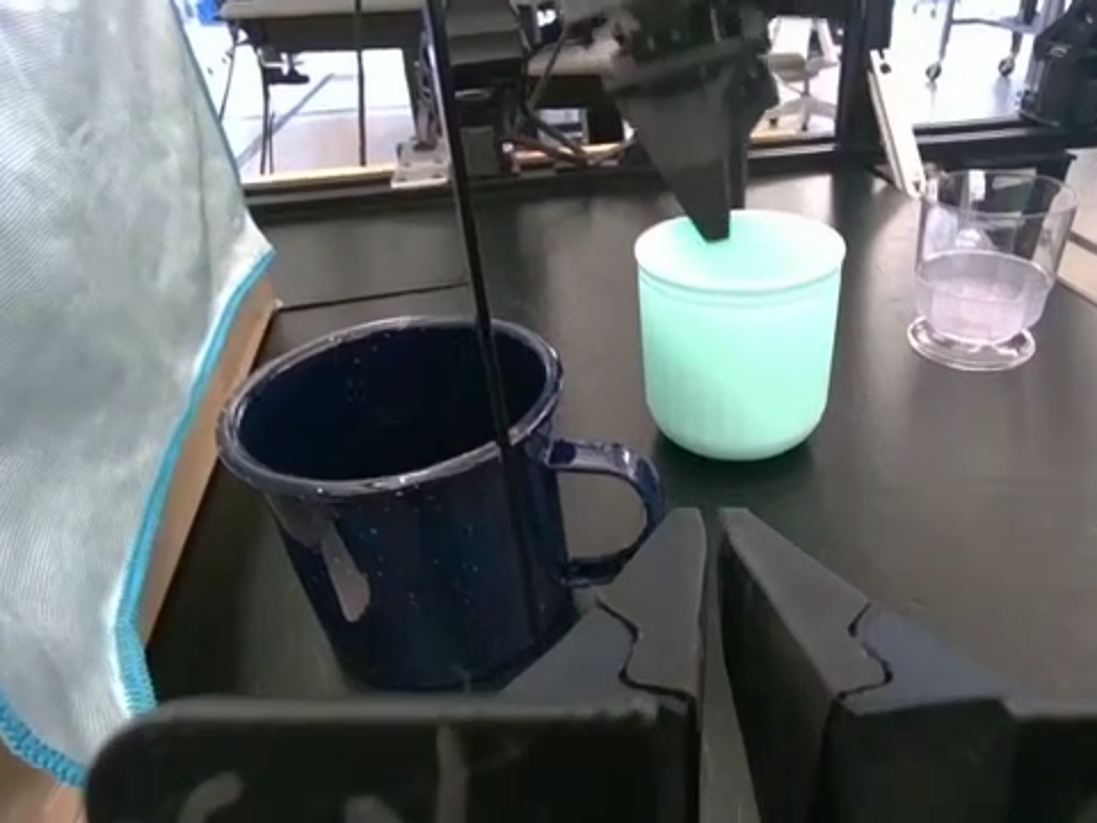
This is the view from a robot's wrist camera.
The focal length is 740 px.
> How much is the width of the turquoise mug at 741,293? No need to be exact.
Approx. 8 centimetres
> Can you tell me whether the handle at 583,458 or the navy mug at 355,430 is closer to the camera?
The handle
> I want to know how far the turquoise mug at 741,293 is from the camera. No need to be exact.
Approx. 28 centimetres
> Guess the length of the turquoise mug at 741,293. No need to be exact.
Approx. 11 centimetres
